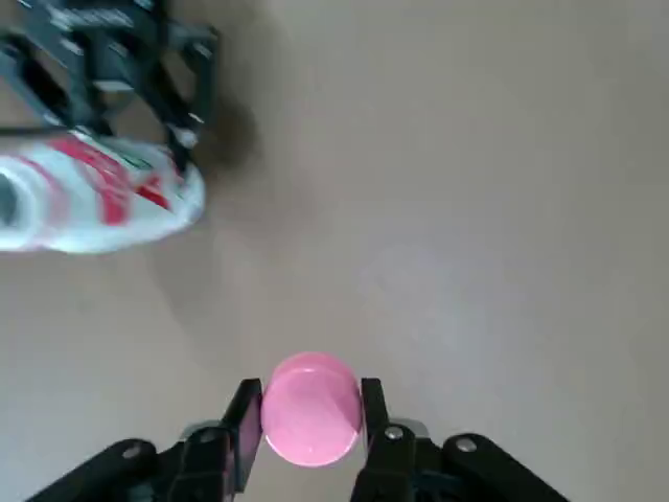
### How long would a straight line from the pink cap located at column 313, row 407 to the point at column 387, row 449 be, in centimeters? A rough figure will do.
5 cm

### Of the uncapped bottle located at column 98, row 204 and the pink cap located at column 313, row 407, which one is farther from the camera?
The uncapped bottle

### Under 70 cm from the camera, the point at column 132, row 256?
Yes

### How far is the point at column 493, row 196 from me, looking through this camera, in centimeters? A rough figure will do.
35 cm

